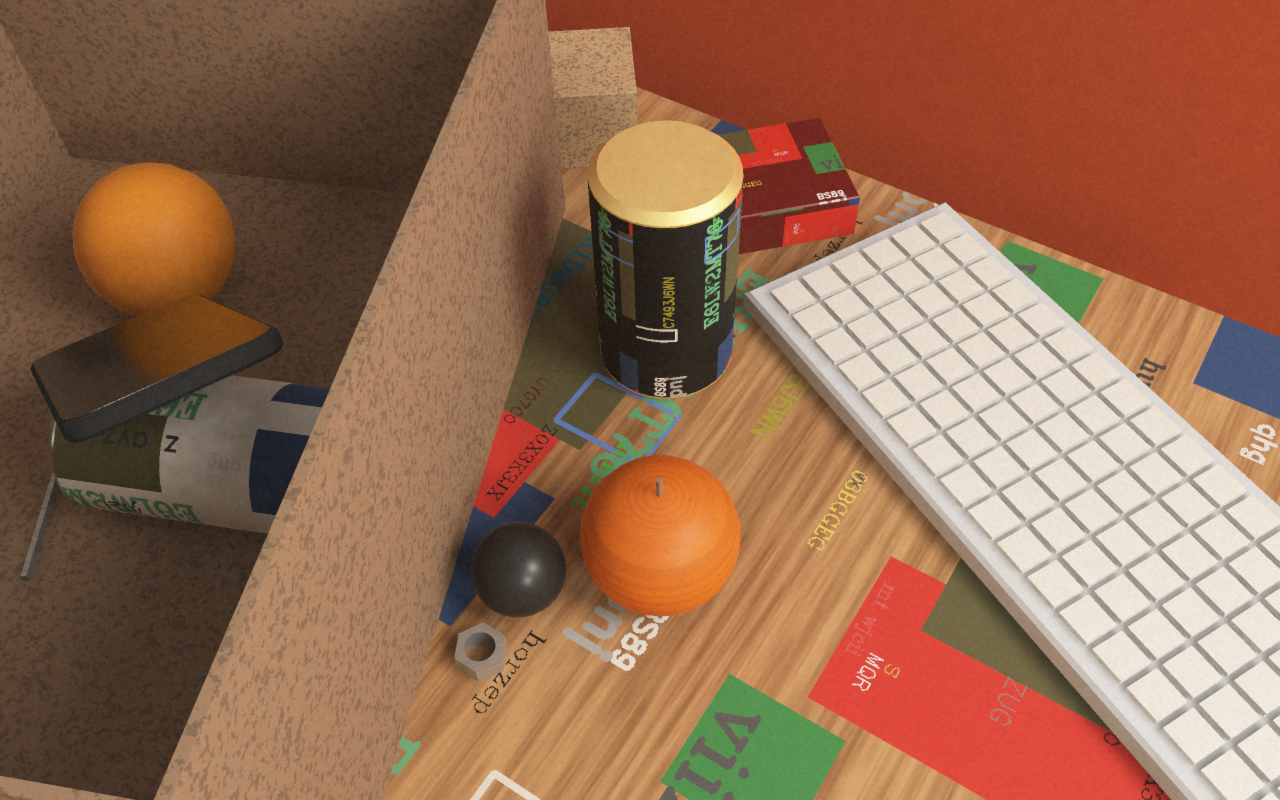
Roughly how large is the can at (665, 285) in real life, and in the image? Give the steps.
Actual span ≈ 13.1 cm
Edge pixels: (665, 121), (665, 397)
Span in the image = 397 - 121 = 276 px
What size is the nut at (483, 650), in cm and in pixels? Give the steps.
Actual span ≈ 2.2 cm
Edge pixels: (456, 663), (505, 641)
Span in the image = √((505 - 456)² + (663 - 641)²) = 54 px
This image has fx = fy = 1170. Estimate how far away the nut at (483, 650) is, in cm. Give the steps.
Distance from the camera = focal length · actual span / span in the image = 1170 · 2.2 / 54 = 47.7 cm
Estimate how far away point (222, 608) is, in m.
0.501
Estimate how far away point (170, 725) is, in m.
0.469
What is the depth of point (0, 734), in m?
0.468
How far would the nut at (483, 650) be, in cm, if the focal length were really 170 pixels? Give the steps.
Distance from the camera = focal length · actual span / span in the image = 170 · 2.2 / 54 = 6.9 cm
